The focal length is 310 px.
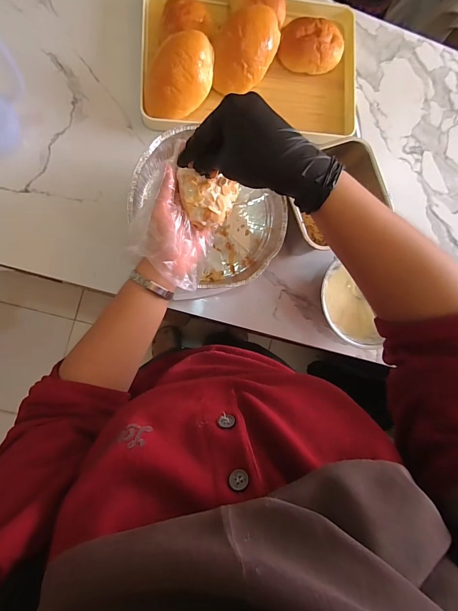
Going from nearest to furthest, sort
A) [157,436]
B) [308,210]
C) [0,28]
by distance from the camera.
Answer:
1. [157,436]
2. [308,210]
3. [0,28]

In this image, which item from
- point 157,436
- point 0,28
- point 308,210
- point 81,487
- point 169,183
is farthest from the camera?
point 0,28

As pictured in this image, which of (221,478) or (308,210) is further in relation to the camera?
(308,210)

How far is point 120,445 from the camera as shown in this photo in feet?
0.720

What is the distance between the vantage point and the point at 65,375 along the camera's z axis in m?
0.343

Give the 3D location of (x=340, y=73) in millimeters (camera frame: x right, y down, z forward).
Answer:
(193, -401, 542)

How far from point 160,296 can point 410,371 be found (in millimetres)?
271

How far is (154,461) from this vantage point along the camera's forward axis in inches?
8.41

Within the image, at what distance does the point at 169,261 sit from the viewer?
13.71 inches

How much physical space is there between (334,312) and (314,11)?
1.639 ft

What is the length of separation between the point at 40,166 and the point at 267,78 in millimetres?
395

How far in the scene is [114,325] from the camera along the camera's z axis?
36.1cm

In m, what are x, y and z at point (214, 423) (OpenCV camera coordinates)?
(-0.011, 0.090, 0.240)

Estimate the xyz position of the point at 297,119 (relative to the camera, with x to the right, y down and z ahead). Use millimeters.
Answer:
(118, -321, 542)

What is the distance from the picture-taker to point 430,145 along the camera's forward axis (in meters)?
0.568

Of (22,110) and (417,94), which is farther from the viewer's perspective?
(417,94)

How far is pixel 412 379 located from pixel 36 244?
1.712 feet

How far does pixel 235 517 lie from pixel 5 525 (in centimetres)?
14.2

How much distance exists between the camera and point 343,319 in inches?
20.65

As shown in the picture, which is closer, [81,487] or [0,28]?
[81,487]

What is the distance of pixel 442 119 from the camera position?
57.3 cm

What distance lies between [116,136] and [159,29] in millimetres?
179

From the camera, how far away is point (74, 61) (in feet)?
1.614
